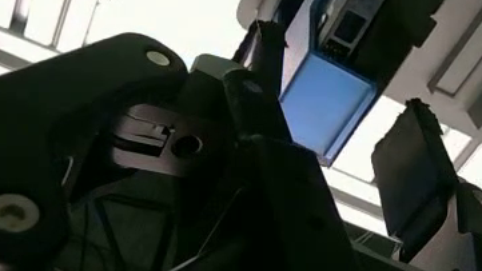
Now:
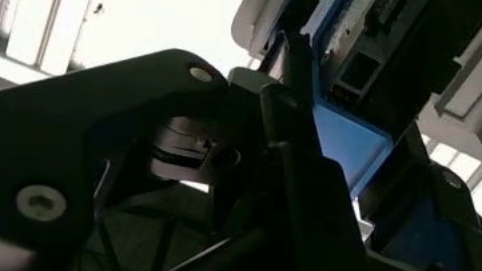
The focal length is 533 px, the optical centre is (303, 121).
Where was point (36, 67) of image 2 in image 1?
[52, 47]
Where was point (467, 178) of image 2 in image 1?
[459, 154]
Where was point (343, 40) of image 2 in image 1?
[336, 2]
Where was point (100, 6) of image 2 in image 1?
out of view
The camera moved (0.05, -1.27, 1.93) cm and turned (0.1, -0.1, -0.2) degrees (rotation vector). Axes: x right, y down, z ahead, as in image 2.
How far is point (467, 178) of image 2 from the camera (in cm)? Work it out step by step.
Match in image 1: (459, 154)
Lens distortion: small
Without the rotation = (459, 154) rotated by (-0.1, 0.1, 0.2) degrees = (460, 155)
Shift in y = 155 - 178 = -23 px
Pixels from centre = 155 - 121 = 34 px
Depth = (focal length · move down - pixels from centre · move ahead) / shift = (533 · (-1.27) - 34 · 1.93) / (-23) = (-676.91 - 65.62) / (-23) = -742.53 / (-23) = 32.3 cm
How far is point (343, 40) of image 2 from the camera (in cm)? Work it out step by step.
Match in image 1: (336, 2)
Lens distortion: small
Without the rotation = (336, 2) rotated by (-0.1, 0.1, 0.2) degrees = (337, 3)
Shift in y = 3 - 40 = -37 px
Pixels from centre = 3 - 121 = -118 px
Depth = (focal length · move down - pixels from centre · move ahead) / shift = (533 · (-1.27) - (-118) · 1.93) / (-37) = (-676.91 - (-227.74)) / (-37) = -449.17 / (-37) = 12.1 cm
